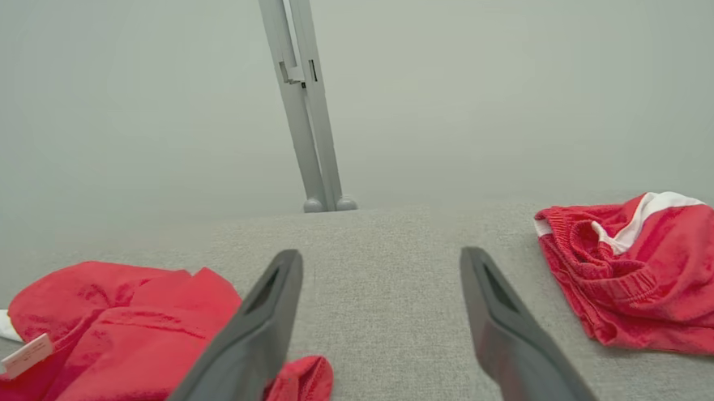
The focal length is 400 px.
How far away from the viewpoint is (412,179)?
753 millimetres

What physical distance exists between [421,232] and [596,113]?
0.449 meters

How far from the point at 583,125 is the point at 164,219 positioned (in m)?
0.832

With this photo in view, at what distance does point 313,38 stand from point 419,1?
0.174m

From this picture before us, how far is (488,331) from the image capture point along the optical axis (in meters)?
0.083

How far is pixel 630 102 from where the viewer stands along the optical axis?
647 millimetres

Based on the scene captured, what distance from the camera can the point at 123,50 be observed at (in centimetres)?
71.1

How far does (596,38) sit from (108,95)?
835 millimetres

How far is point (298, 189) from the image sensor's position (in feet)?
2.629

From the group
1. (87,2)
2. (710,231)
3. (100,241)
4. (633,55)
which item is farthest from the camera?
(87,2)

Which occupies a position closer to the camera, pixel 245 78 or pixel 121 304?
pixel 121 304

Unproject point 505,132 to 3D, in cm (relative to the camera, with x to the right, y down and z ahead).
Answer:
(25.6, -11.6, 69.2)

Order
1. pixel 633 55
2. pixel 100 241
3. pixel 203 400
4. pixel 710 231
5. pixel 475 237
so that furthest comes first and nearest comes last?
1. pixel 633 55
2. pixel 100 241
3. pixel 475 237
4. pixel 710 231
5. pixel 203 400

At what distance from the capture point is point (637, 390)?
8.87 inches

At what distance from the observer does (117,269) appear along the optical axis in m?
0.334

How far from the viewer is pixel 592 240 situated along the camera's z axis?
0.317 metres

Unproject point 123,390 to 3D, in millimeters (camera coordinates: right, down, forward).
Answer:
(-127, 104, 211)

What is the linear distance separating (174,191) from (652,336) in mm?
820

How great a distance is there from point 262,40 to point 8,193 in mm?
685

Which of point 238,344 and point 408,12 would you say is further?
point 408,12

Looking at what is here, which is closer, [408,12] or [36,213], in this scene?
[408,12]

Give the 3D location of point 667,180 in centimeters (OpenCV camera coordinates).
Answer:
(55.5, -3.6, 69.7)

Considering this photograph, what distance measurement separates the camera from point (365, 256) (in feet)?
1.260
